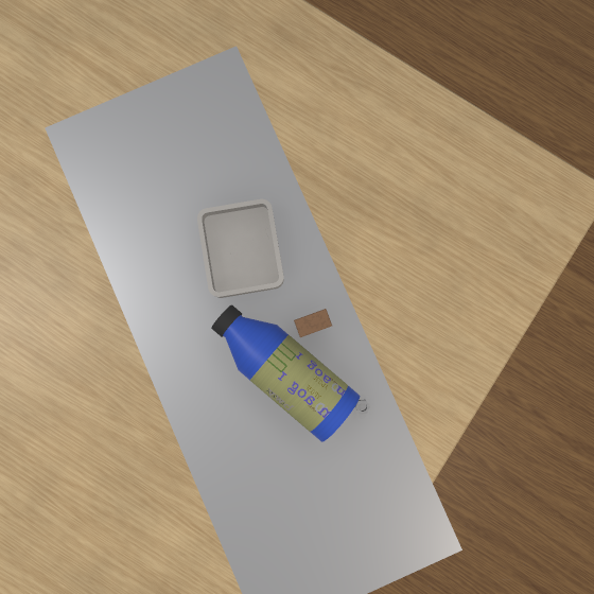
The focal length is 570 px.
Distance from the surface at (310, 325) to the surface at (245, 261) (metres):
0.108 m
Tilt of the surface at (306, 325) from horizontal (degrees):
0°
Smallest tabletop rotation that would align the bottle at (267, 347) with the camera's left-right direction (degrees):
40°
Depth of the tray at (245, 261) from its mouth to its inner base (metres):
0.015 m
